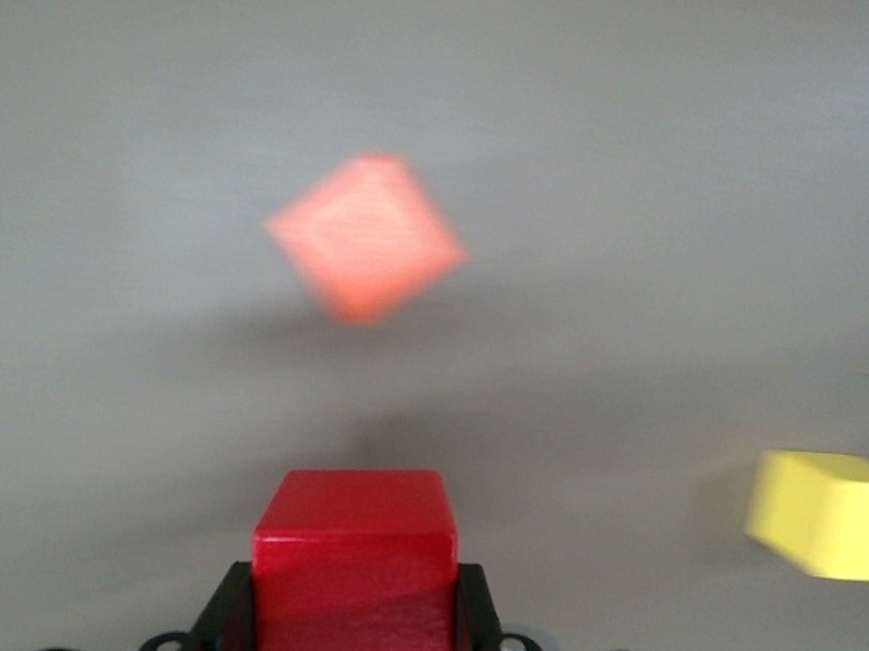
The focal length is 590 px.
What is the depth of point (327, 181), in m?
0.270
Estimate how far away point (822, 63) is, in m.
0.282
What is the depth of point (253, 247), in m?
0.273
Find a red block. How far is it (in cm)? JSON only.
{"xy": [352, 546], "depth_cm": 14.9}
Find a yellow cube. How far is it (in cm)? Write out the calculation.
Position in the image: (811, 508)
Edges: (809, 572), (816, 454)
Apparent size = sqrt((816 - 809)**2 + (572 - 454)**2) = 118 px
Actual size ~ 6.3 cm
Depth = focal length * actual size / apparent size = 590 * 6.3 / 118 = 31.5 cm
